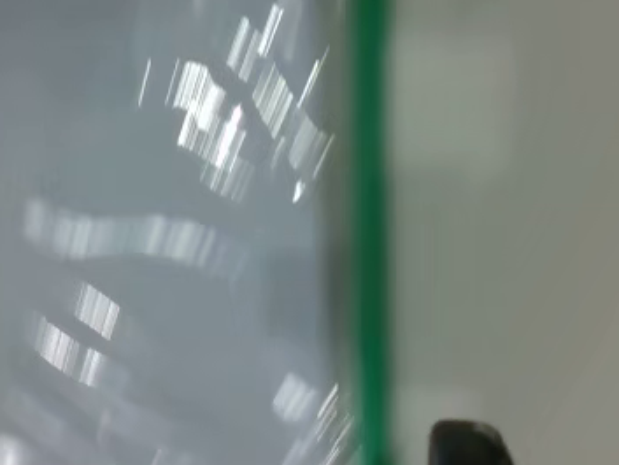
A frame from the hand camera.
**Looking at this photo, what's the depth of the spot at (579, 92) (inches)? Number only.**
10.7

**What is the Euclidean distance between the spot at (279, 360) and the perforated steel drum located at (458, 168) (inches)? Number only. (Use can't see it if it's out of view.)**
can't see it

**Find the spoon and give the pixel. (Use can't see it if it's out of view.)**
can't see it

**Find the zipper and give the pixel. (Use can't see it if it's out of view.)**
(370, 164)

